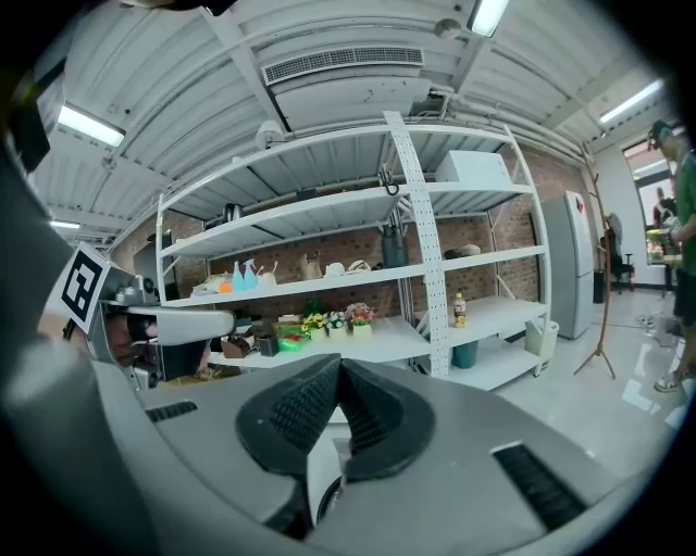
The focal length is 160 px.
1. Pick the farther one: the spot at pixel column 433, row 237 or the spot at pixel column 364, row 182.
the spot at pixel column 364, row 182
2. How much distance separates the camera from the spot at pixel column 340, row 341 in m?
1.04 metres
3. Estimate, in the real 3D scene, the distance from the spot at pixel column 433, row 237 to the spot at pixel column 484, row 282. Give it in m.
1.17 metres
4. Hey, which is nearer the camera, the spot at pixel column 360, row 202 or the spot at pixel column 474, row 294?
the spot at pixel column 360, row 202
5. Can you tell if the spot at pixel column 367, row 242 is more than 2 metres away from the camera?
nope
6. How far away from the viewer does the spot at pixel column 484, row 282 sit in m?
1.37 metres
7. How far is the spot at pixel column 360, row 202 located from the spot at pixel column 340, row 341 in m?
0.85 metres
